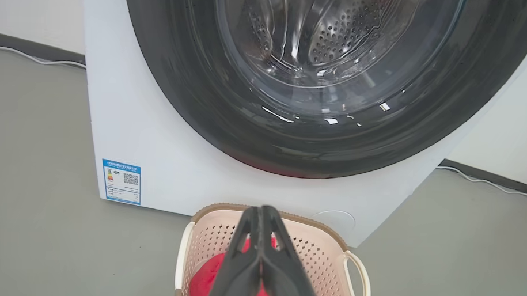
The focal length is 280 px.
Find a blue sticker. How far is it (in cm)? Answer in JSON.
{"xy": [120, 173], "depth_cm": 54.0}
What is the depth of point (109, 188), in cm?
56.7
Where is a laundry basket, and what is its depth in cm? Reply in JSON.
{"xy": [320, 246], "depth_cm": 54.6}
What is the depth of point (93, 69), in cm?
39.6
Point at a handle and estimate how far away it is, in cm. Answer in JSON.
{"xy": [353, 258], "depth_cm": 48.1}
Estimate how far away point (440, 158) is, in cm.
49.3
